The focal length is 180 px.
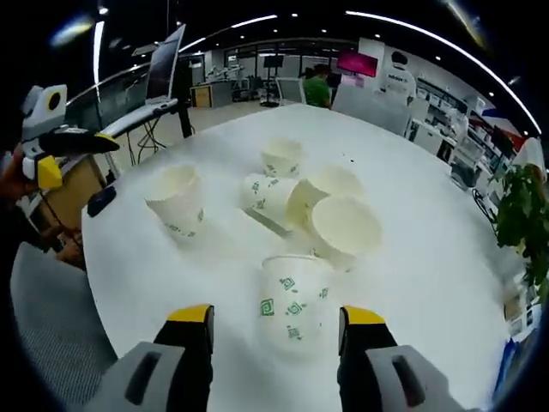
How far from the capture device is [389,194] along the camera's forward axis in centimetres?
33.9

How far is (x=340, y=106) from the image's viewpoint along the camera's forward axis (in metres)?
0.845

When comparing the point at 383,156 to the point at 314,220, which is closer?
the point at 314,220

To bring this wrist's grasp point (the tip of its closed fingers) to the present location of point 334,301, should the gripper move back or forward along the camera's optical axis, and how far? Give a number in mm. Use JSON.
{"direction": "forward", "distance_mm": 60}

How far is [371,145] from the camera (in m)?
0.536

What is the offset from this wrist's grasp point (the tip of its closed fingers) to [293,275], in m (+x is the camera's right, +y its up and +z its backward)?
(0.003, 0.009, -0.013)

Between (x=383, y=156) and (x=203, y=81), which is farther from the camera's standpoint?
(x=203, y=81)

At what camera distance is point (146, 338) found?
5.30 inches

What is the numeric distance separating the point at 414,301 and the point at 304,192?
22.2 centimetres

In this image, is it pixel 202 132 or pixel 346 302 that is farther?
pixel 202 132

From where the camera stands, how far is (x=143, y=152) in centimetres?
208.6

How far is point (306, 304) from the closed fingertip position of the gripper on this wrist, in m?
0.018

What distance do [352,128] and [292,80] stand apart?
1.191 metres

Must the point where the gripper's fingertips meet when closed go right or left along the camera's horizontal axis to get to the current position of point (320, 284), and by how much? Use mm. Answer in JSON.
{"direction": "right", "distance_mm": 26}

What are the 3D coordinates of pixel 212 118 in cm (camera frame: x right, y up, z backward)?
(-125.8, 198.0, -300.3)

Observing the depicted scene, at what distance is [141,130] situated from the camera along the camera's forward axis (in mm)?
2834

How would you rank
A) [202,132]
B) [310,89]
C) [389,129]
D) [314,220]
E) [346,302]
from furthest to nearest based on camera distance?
[310,89] > [389,129] > [202,132] > [346,302] > [314,220]

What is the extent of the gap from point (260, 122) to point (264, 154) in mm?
459

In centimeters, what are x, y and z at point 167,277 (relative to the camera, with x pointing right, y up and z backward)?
(-14.3, -7.9, -19.7)

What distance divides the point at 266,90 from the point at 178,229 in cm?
514.1

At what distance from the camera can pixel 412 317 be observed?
0.525 ft

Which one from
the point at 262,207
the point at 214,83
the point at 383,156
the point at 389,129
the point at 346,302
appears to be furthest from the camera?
the point at 214,83

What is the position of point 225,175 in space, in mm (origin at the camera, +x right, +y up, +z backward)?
(-106, 89, -359)

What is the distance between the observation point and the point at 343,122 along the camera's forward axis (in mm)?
720

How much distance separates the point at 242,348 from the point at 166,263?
0.151 metres

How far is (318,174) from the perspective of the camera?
0.217 metres

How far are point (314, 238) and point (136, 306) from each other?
9.36 inches
